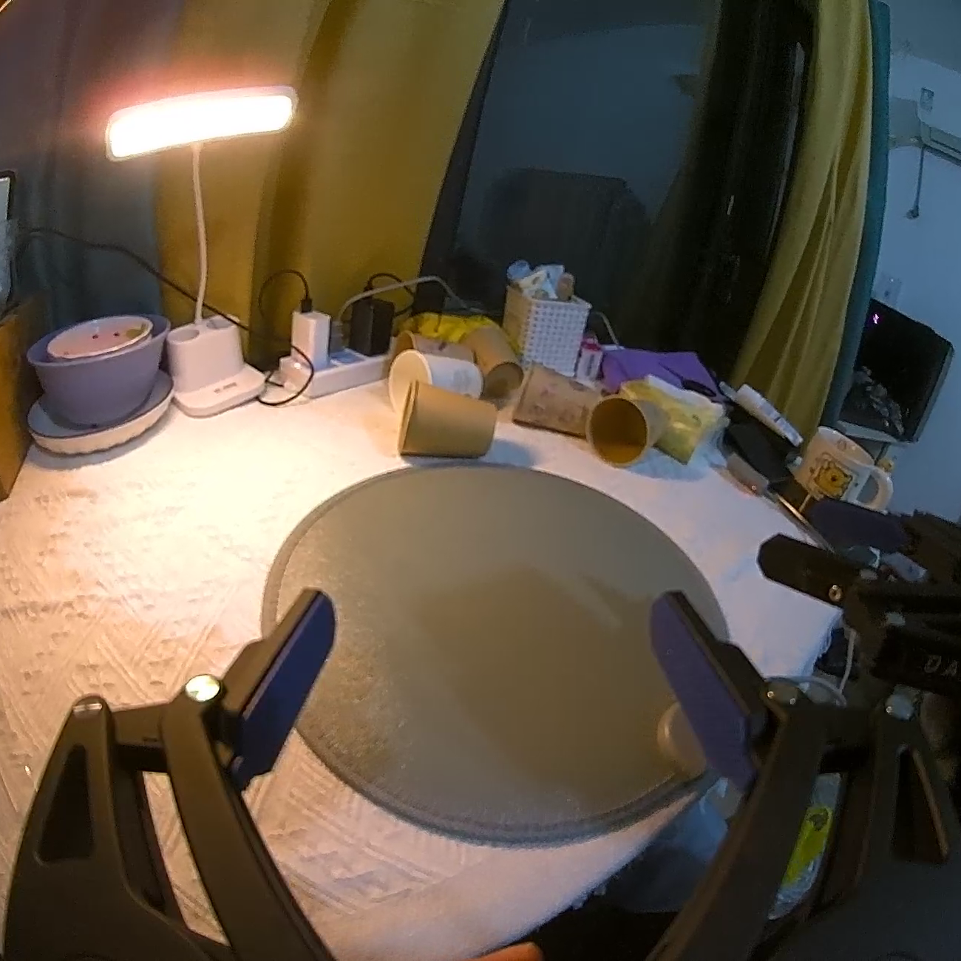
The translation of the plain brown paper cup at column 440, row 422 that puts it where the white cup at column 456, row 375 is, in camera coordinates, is 0.3 inches to the right, 2.4 inches up and 3.0 inches forward.
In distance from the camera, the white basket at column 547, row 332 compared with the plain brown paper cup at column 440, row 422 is farther.
